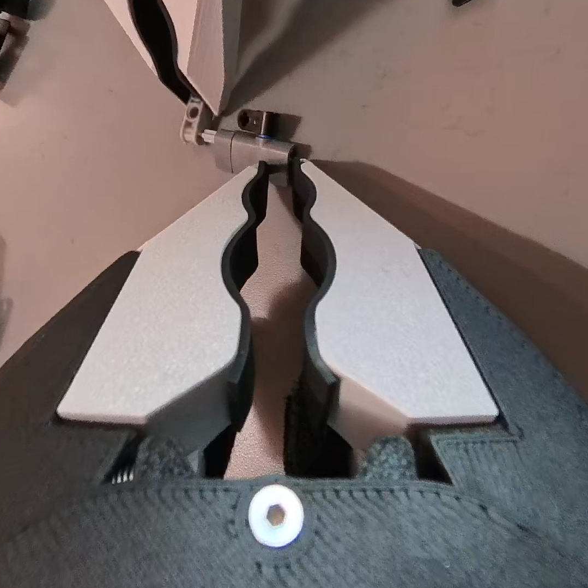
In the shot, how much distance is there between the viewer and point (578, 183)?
11.7cm

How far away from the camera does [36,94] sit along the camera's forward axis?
0.206 meters

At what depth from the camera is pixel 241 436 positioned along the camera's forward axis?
0.507ft

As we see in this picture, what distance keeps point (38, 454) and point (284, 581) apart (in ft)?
0.118

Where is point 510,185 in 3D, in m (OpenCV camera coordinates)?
(0.062, -0.032, 0.124)

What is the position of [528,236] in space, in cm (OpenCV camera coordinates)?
(6.4, -1.7, 12.2)

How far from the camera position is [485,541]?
2.12 inches

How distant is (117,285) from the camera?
86mm

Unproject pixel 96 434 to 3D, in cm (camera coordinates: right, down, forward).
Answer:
(-2.8, 1.9, 6.5)

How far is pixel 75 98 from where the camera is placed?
0.639 feet

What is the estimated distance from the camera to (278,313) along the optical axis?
0.151 m

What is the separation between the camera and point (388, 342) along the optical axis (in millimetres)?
78

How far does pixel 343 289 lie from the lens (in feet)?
0.284
